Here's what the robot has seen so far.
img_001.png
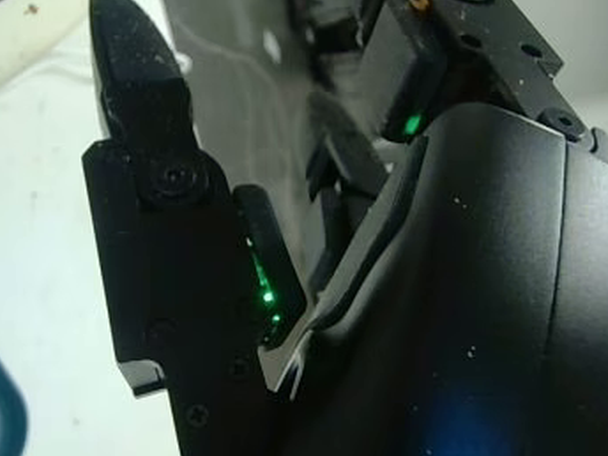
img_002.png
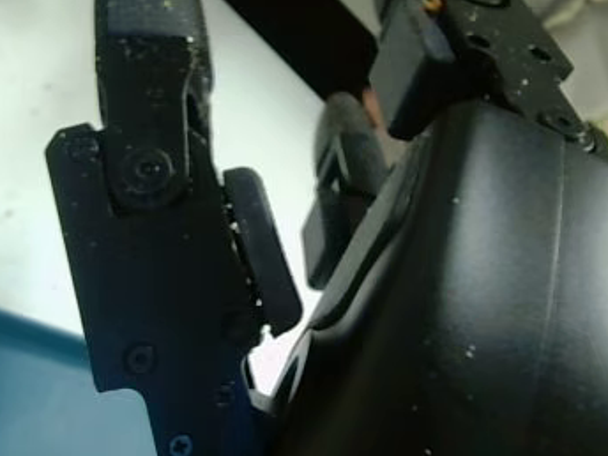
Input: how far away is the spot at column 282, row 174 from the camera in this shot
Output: 39.6 cm
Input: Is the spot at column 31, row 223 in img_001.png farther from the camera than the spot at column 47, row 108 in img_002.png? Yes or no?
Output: yes
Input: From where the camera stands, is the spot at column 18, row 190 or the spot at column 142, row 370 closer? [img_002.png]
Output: the spot at column 142, row 370
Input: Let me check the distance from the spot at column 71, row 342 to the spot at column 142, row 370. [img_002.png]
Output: 15.9 cm
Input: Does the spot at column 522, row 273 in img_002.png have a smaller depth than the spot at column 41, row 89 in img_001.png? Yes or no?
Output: yes
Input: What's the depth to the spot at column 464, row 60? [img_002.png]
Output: 9.8 cm
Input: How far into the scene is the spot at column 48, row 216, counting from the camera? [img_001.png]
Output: 35.4 cm
